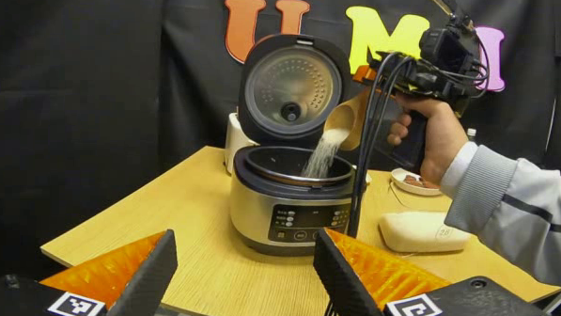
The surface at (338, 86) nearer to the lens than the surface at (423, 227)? No.
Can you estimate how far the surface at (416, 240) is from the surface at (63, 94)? About 37.7 in.
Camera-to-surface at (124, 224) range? About 17.9 in.
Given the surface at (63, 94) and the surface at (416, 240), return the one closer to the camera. The surface at (416, 240).
